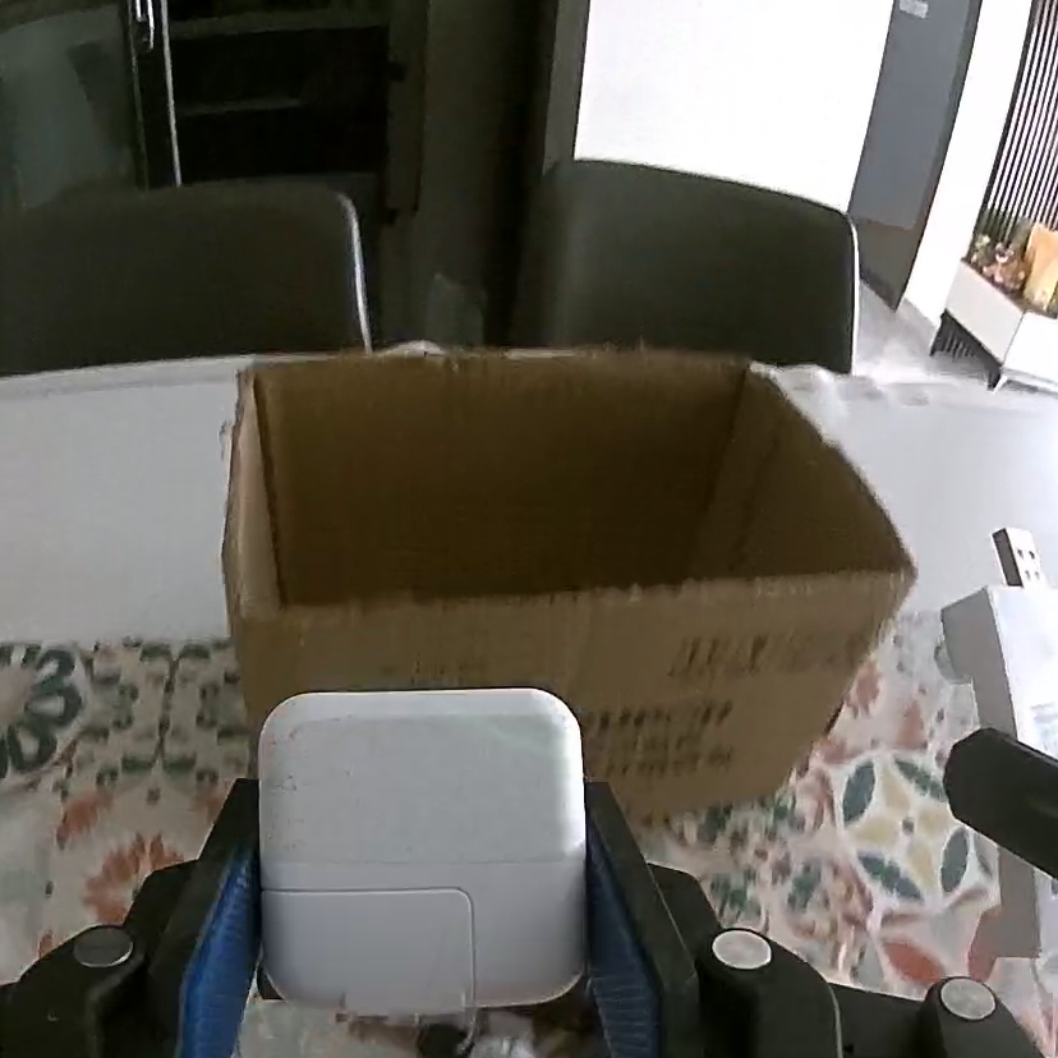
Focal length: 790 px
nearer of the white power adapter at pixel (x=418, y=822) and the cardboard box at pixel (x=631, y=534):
the white power adapter
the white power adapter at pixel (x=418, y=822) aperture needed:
4 centimeters
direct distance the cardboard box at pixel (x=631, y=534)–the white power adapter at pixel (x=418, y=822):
33 centimeters
